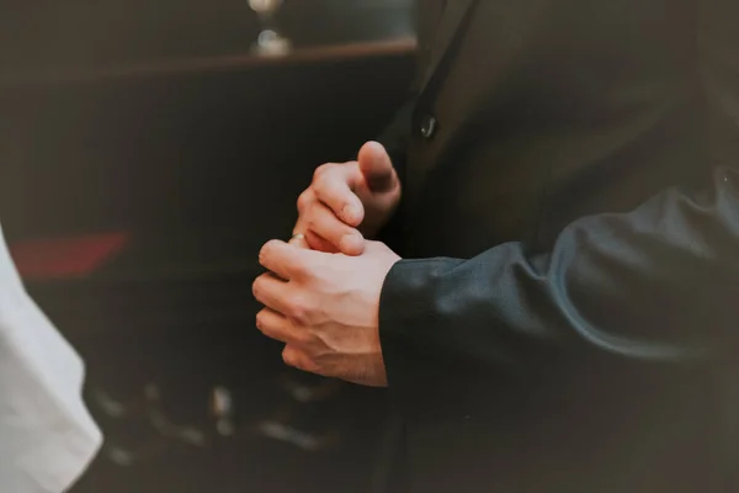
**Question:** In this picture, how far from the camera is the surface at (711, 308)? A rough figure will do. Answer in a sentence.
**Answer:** It's about 684 millimetres away.

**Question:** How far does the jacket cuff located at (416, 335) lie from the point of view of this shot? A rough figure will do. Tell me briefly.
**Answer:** About 742 millimetres from the camera.

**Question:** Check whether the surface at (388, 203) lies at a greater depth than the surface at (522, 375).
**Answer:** yep

